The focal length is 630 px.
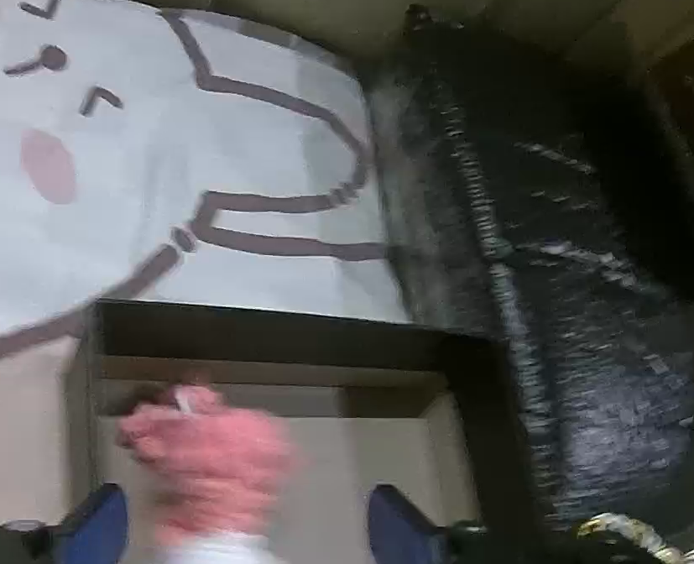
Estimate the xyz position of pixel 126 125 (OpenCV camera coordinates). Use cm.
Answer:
(-12.6, -9.3, 33.8)

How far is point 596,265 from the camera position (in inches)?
15.22

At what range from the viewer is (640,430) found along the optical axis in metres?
0.34

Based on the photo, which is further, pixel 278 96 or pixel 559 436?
pixel 278 96

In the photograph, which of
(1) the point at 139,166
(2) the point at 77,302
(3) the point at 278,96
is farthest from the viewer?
(3) the point at 278,96

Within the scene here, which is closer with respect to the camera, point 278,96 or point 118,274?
point 118,274

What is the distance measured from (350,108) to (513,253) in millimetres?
164

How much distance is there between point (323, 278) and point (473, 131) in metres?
0.13

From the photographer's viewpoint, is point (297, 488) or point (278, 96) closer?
point (297, 488)

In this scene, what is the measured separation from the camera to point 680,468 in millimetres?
353

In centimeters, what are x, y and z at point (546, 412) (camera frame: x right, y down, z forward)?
(10.7, 6.7, 31.2)

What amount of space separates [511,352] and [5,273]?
0.26 meters

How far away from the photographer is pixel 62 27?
1.121 ft

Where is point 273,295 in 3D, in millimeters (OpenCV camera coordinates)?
(-41, 7, 347)

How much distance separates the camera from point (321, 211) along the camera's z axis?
15.50 inches

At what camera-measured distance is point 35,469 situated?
0.757 ft

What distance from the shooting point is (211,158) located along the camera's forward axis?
1.190ft

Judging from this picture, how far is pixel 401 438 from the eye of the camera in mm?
337

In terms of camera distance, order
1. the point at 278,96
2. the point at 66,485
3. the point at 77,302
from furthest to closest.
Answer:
the point at 278,96
the point at 77,302
the point at 66,485

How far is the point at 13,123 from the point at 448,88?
10.27 inches

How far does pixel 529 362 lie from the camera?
12.73 inches

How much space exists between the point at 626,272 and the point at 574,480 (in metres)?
0.17

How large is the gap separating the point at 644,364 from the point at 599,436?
0.253 feet
